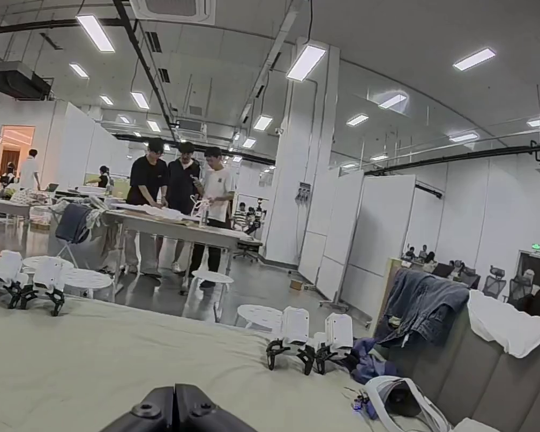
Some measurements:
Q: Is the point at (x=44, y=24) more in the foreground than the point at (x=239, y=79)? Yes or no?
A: yes
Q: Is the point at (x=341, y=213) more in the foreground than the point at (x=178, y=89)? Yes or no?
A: yes
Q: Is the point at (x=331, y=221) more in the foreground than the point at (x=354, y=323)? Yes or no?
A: no
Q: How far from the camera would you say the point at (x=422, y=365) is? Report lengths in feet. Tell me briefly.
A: Somewhere near 2.9 feet.
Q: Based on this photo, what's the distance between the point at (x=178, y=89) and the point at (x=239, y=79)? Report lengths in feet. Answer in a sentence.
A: I get 5.6 feet.
